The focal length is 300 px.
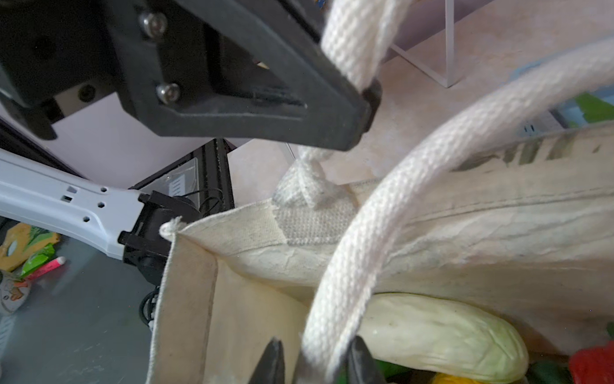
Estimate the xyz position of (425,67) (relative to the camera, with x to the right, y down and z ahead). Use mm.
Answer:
(211, -208, 521)

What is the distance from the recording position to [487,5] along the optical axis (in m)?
0.554

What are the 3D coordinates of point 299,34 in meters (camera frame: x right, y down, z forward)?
(-0.002, -0.037, 0.074)

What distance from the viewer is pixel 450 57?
0.438 m

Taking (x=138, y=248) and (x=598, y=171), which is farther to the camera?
(x=138, y=248)

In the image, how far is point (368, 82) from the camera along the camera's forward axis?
0.256ft

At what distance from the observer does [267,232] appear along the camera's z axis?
13.5 cm

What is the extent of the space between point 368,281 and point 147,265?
1.063ft

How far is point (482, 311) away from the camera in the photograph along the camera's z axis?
7.22 inches

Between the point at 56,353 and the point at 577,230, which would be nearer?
the point at 577,230

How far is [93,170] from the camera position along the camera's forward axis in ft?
2.103

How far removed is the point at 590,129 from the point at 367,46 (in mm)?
80

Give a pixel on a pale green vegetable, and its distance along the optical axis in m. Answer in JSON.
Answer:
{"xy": [440, 341], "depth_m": 0.179}

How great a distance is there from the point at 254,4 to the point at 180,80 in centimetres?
4.1

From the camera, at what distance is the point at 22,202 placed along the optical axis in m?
0.308

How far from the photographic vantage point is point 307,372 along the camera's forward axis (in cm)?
8.3

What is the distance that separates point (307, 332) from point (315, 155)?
4.9 centimetres

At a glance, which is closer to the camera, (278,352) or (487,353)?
(278,352)
